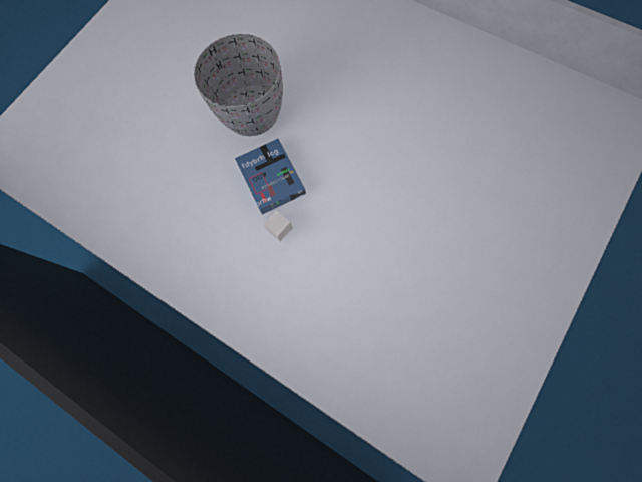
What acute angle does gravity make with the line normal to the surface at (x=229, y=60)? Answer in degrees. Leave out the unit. 84
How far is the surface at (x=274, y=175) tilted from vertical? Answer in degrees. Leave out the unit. 90
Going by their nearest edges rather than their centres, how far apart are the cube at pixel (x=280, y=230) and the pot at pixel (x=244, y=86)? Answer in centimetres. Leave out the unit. 24.1
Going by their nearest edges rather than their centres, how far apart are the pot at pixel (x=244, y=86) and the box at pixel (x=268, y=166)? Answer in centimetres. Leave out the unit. 4.3
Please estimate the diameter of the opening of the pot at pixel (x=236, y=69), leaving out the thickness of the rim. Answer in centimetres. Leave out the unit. 21.6
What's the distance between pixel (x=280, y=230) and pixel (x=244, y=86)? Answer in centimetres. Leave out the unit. 48.4
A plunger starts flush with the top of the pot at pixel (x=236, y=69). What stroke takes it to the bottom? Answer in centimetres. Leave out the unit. 16.9
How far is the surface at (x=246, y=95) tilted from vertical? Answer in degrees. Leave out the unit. 90
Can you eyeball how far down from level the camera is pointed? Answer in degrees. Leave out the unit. 73
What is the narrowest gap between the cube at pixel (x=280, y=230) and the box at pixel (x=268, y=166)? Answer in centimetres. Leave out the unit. 2.7
